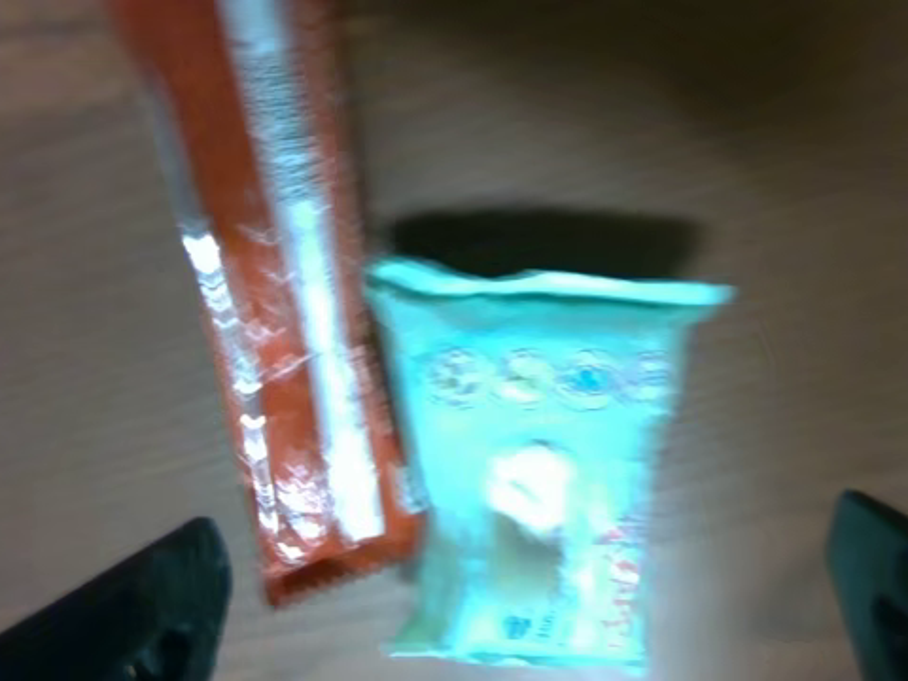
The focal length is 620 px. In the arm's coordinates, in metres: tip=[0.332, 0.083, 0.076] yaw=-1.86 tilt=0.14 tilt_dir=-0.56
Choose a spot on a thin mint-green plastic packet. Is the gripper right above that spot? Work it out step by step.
Thin mint-green plastic packet: pixel (536, 356)
Going straight down, the gripper lands at: (503, 425)
Gap right in the image ≈ 0.008 m
Gap up in the image ≈ 0.015 m
Image right, in the arm's axes = (cos(yaw), sin(yaw)) = (cos(-1.86), sin(-1.86)) = (-0.285, -0.958)
Image up, in the arm's axes = (-sin(yaw), cos(yaw)) = (0.958, -0.285)
Move = gap right * image right + gap up * image up = 0.008 * (-0.285, -0.958) + 0.015 * (0.958, -0.285) = (0.012, -0.012) m
New position = tip + move = (0.332, 0.083) + (0.012, -0.012) = (0.344, 0.071) m
Length of the move = sqrt(0.012^2 + (-0.012)^2) = 0.017 m
Lined up (within 0.02 m)? 0.017 < 0.02, so yes
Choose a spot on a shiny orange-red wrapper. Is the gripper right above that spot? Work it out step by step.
Shiny orange-red wrapper: pixel (233, 55)
Going straight down, the gripper lands at: (503, 425)
Gap right in the image ≈ -0.057 m
Gap up in the image ≈ 0.080 m
Image right, in the arm's axes = (cos(yaw), sin(yaw)) = (cos(-1.86), sin(-1.86)) = (-0.285, -0.958)
Image up, in the arm's axes = (-sin(yaw), cos(yaw)) = (0.958, -0.285)
Move = gap right * image right + gap up * image up = -0.057 * (-0.285, -0.958) + 0.080 * (0.958, -0.285) = (0.093, 0.032) m
New position = tip + move = (0.332, 0.083) + (0.093, 0.032) = (0.425, 0.115) m
Length of the move = sqrt(0.093^2 + 0.032^2) = 0.098 m
Lined up (within 0.02 m)? 0.098 >= 0.02, so no
